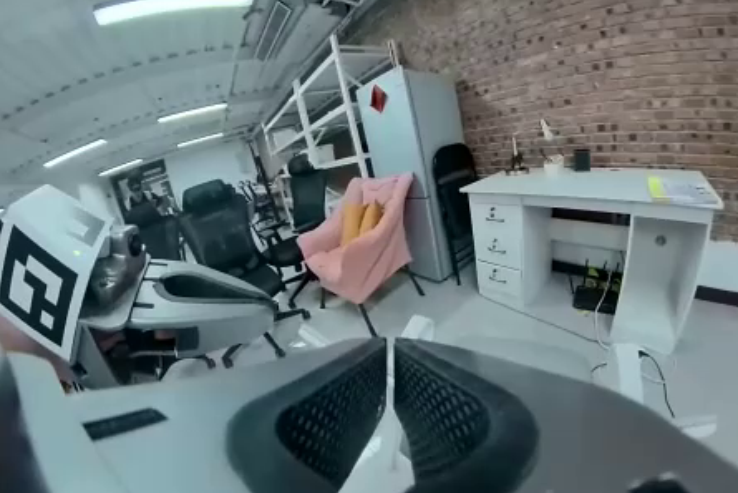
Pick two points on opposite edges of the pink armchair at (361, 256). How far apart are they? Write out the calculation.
Actual span ≈ 69.4 cm
Edges: (306, 262), (408, 252)
Span in pixels = √((408 − 306)² + (262 − 252)²) = 102 px
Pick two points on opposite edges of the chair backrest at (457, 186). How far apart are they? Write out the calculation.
Actual span ≈ 63.8 cm
Edges: (448, 145), (467, 232)
Span in pixels = √((467 − 448)² + (232 − 145)²) = 89 px
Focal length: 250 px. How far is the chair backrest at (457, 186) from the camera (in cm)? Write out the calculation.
Distance from the camera = focal length × actual span / span in pixels = 250 × 63.8 / 89 = 179.2 cm
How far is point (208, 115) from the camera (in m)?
4.70
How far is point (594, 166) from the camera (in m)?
1.27
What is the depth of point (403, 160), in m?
1.68
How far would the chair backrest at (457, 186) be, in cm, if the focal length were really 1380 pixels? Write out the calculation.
Distance from the camera = focal length × actual span / span in pixels = 1380 × 63.8 / 89 = 989.3 cm
